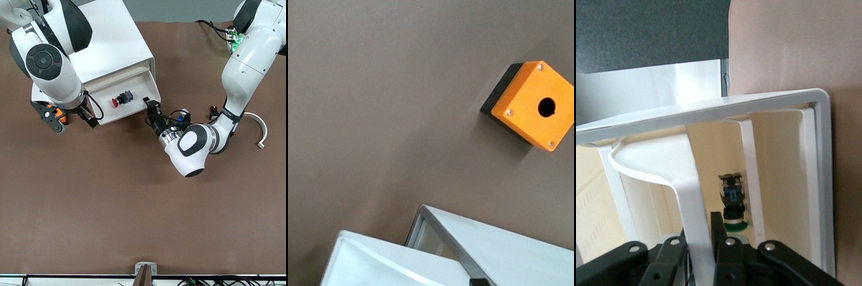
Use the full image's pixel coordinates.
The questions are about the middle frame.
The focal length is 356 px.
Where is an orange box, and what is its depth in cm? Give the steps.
Pixel: (535, 103)
Edge pixels: (501, 78), (570, 127)
Size in pixels = sqrt((570 - 501)**2 + (127 - 78)**2) = 85 px
Real size ~ 9.7 cm
Distance = focal length * real size / size in pixels = 356 * 9.7 / 85 = 40.6 cm
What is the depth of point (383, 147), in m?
0.432
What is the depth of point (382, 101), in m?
0.420
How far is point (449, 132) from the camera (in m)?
0.440
